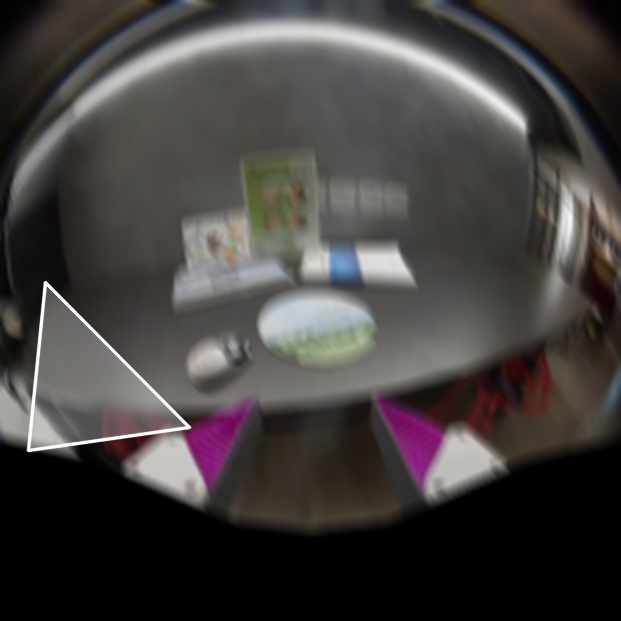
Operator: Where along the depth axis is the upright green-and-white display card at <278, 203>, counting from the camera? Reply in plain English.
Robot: Approximately 25.9 in.
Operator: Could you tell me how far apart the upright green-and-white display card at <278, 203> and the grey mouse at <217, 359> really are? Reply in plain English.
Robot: Estimated: 19.9 in.
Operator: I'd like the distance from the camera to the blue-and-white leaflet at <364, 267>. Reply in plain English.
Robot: Estimated at 25.2 in.
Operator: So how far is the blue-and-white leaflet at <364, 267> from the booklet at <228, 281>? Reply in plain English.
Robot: About 14.2 in.
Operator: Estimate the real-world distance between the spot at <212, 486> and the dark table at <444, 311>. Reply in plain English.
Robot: approx 21.3 in
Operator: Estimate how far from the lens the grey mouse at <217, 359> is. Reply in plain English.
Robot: About 12.7 in.
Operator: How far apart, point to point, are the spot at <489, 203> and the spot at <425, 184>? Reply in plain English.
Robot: Looks like 16.1 in.
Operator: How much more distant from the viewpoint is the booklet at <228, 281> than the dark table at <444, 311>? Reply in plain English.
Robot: Around 4.1 in, I think.
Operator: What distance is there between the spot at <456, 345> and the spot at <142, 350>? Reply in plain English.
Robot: About 23.0 in apart.
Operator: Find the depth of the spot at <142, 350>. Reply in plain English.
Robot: 14.6 in from the camera.
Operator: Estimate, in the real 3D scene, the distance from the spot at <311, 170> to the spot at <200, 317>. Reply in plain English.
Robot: My estimate is 19.6 in.
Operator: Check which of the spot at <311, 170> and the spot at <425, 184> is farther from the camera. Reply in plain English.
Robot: It would be the spot at <425, 184>.
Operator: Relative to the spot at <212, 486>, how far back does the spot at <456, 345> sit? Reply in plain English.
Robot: Roughly 12.6 in.
